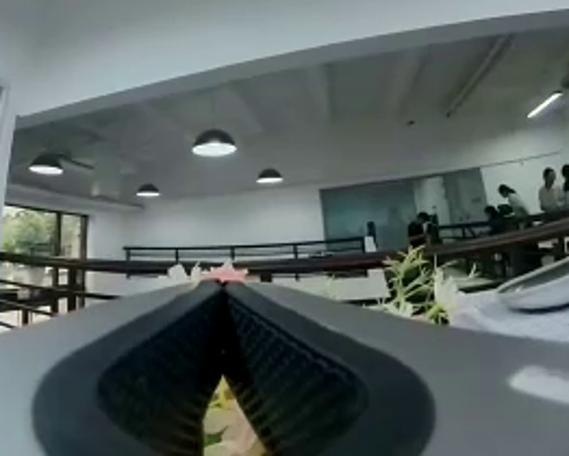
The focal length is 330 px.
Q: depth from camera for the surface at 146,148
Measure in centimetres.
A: 662 cm
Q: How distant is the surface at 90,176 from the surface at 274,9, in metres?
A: 5.23 m
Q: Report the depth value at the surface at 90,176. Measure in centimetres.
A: 549 cm
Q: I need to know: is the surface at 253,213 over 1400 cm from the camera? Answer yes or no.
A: no
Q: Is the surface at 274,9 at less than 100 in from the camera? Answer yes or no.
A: yes
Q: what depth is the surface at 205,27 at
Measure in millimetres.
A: 1846 mm
